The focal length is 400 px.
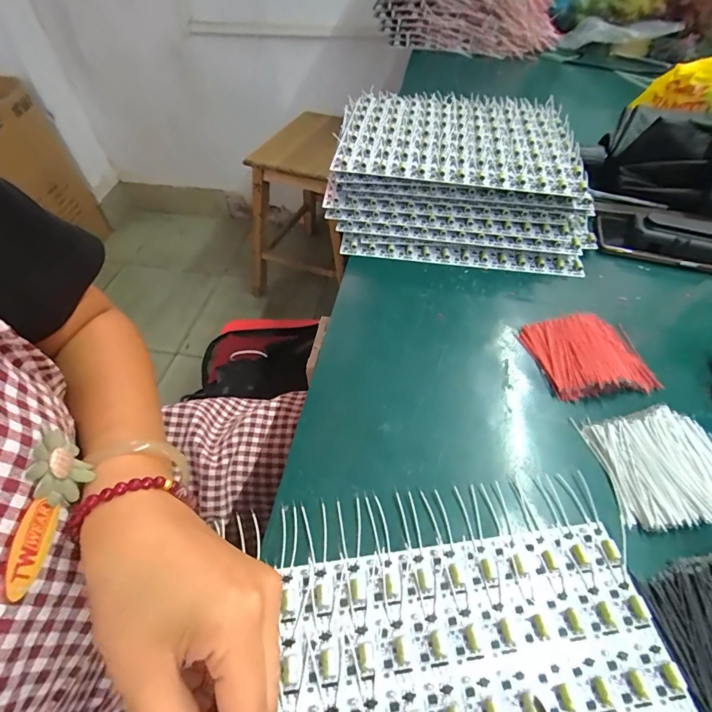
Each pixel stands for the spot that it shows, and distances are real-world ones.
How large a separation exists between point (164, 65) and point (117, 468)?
1.653 meters

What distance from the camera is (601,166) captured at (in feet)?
1.907

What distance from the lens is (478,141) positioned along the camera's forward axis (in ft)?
1.693

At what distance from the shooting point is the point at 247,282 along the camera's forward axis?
147.6 cm

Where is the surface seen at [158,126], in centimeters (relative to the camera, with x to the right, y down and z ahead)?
(-75.6, -87.6, 153.3)

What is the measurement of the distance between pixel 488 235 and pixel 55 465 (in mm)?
458

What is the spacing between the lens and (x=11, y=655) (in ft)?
0.564

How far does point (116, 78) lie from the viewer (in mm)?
1407

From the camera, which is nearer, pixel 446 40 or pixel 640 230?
pixel 640 230

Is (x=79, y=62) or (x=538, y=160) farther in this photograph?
(x=79, y=62)

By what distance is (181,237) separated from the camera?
5.491ft

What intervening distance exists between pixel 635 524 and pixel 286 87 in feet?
4.862

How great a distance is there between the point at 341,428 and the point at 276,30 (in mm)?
1333

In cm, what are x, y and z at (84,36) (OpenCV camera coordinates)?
(-89.0, -104.7, 131.6)

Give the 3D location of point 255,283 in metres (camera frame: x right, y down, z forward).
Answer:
(-0.364, -0.261, 1.454)

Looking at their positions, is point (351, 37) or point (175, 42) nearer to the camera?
point (351, 37)

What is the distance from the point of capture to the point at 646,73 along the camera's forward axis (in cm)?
77.6

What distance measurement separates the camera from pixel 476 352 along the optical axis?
402 millimetres

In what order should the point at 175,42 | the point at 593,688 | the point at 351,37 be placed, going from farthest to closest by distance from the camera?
the point at 175,42 > the point at 351,37 > the point at 593,688

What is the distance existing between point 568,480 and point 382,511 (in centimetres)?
15.1

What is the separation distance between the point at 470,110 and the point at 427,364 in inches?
16.58

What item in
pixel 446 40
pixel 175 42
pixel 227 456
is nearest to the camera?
pixel 227 456

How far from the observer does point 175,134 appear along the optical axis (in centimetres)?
155.0
